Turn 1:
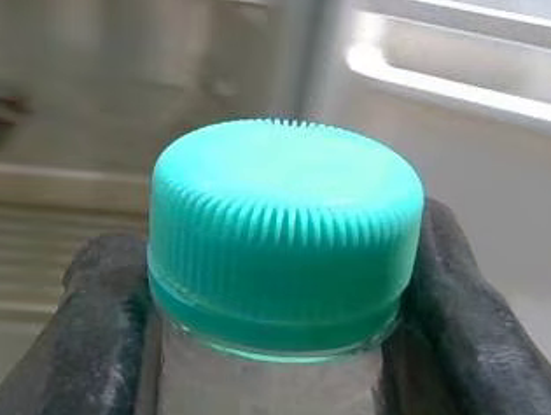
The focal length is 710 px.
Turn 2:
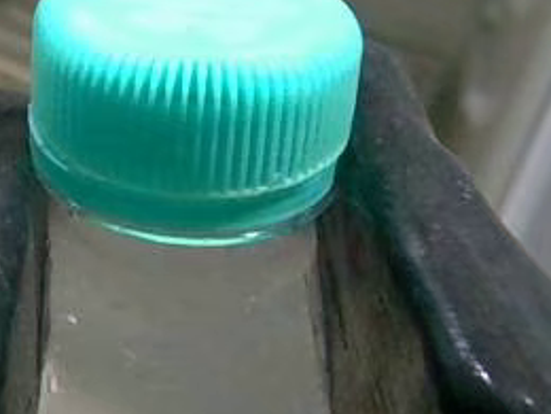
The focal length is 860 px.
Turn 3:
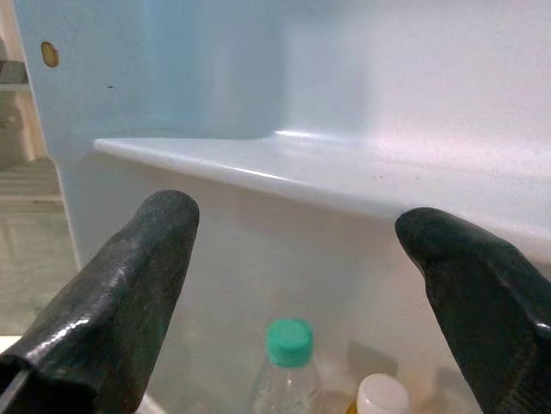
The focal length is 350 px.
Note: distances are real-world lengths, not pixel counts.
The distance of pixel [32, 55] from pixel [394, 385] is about 29 centimetres.
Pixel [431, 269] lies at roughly 9 centimetres from the camera.
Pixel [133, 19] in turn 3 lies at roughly 23 centimetres from the camera.
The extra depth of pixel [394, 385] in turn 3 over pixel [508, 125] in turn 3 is 5 centimetres.
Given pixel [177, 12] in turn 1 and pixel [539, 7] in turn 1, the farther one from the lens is pixel [177, 12] in turn 1.
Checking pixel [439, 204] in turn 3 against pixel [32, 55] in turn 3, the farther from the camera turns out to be pixel [32, 55] in turn 3.
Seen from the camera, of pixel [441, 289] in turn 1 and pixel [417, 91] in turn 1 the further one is pixel [417, 91] in turn 1.
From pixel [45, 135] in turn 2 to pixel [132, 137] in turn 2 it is 1 centimetre.
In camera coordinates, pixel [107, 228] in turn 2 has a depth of 7 centimetres.
